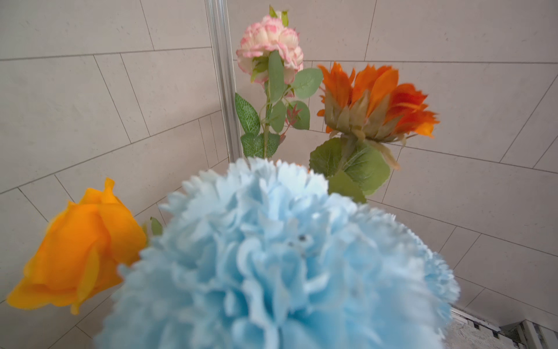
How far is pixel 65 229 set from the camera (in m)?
0.111

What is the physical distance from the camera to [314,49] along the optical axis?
0.373 m

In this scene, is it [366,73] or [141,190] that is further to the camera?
[141,190]

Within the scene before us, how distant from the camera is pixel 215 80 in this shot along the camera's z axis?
1.567 feet

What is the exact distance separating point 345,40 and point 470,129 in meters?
0.246

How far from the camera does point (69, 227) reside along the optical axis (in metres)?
0.112

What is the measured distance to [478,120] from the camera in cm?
30.4

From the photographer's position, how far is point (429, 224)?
1.358 ft

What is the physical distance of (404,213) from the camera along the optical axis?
430 mm

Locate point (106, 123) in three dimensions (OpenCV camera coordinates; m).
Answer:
(-0.273, -0.088, 0.321)

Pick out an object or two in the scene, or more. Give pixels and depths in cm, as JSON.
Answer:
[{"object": "orange daisy-like bloom", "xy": [377, 99], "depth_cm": 12.6}, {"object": "pink carnation", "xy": [270, 48], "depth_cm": 20.3}]

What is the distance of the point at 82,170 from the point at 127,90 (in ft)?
0.469

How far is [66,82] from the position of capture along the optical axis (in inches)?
10.61

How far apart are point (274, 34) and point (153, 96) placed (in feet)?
0.926

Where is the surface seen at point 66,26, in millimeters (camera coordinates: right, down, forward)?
(-270, -189, 256)

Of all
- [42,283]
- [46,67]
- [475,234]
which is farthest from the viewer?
[475,234]

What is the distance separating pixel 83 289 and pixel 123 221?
37 mm

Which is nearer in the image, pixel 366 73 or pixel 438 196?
pixel 366 73
